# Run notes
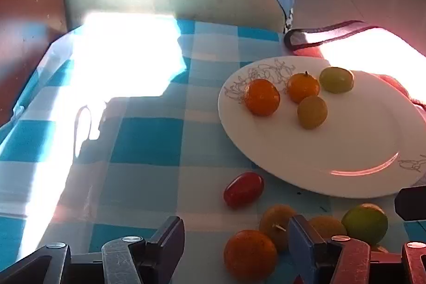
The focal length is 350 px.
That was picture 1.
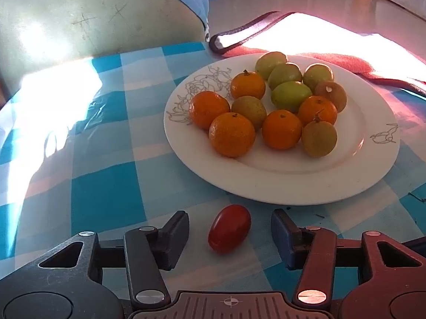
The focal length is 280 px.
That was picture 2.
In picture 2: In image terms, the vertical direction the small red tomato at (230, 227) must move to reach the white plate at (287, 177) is up.
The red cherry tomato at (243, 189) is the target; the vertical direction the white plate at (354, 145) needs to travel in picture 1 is down.
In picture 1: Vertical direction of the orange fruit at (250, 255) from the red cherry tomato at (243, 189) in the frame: down
